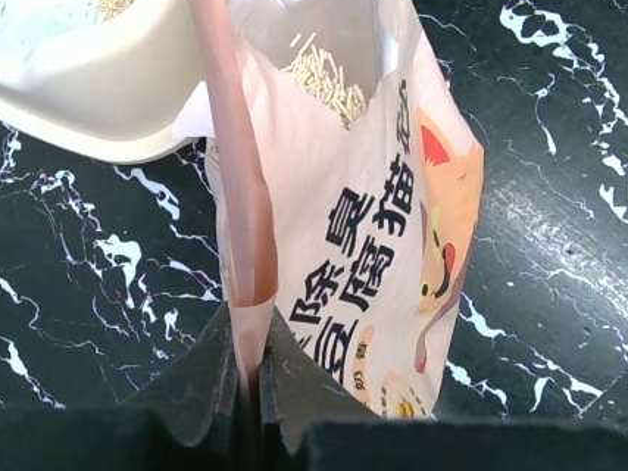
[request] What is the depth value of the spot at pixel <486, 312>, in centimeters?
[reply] 37.2
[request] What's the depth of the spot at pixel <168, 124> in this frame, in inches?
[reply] 12.7
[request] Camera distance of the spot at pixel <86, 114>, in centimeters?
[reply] 29.6
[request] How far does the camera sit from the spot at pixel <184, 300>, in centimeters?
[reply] 40.7
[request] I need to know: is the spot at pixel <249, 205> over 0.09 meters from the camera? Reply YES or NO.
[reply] YES.
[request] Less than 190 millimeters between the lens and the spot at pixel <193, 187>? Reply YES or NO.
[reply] NO.
